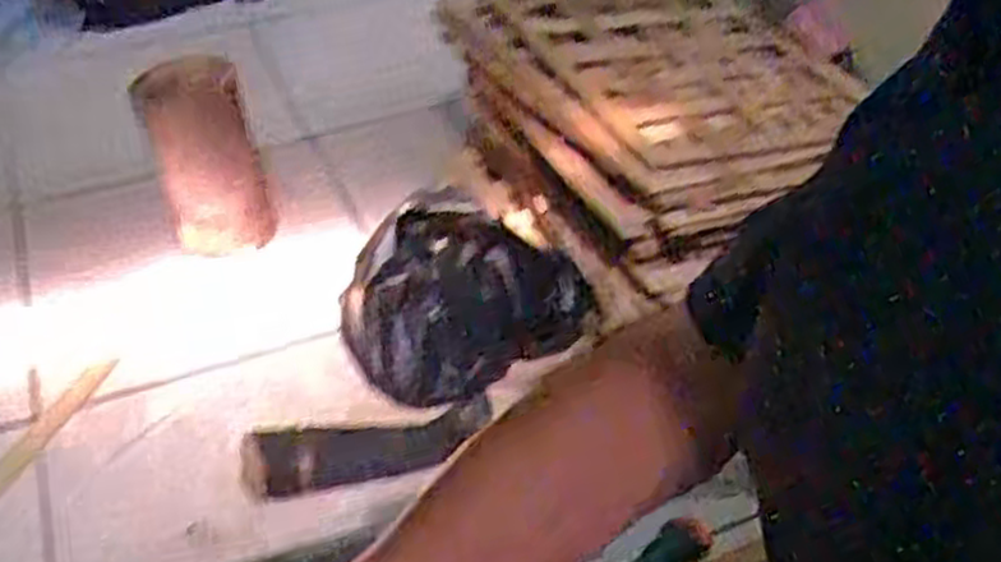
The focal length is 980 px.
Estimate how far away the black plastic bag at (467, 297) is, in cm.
78.5
